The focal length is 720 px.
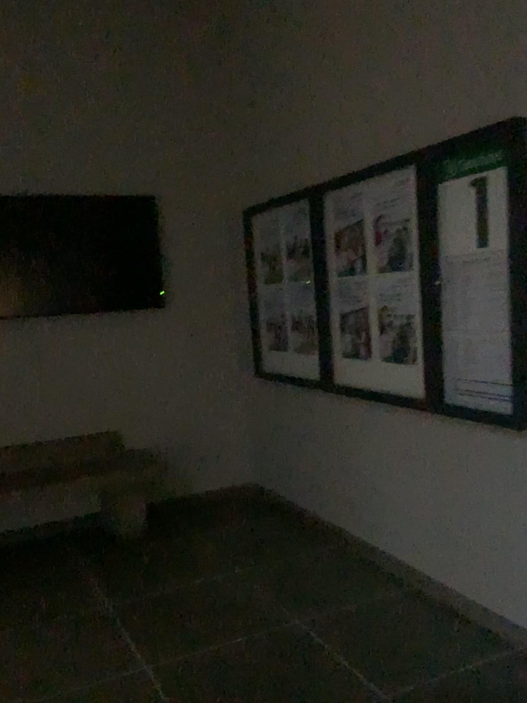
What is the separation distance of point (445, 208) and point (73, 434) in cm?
285

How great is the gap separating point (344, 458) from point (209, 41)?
293 centimetres

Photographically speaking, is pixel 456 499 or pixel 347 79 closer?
pixel 456 499

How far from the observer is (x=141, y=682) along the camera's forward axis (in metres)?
2.72

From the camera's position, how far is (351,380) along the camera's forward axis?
12.6 feet

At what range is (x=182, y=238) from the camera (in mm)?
4909

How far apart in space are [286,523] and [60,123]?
9.40 ft

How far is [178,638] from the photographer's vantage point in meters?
3.04

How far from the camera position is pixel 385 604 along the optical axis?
3218 millimetres

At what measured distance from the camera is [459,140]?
9.36 ft

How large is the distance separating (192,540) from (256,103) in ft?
9.00

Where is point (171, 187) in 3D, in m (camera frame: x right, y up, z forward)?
(-0.61, 1.09, 4.85)

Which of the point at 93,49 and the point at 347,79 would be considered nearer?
the point at 347,79

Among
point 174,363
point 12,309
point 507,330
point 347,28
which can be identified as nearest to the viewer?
point 507,330

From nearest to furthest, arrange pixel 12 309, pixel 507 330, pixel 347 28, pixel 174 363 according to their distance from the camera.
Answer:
pixel 507 330 < pixel 347 28 < pixel 12 309 < pixel 174 363

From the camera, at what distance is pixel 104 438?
472cm

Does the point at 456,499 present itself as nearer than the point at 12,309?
Yes

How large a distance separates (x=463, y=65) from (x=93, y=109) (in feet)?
8.54

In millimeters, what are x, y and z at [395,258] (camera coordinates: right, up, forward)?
(612, 429, 3345)

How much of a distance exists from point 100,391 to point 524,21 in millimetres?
3273

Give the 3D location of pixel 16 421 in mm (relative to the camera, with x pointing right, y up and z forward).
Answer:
(-1555, -441, 4530)

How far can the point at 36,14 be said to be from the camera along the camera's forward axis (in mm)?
4424

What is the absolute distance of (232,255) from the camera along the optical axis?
498cm
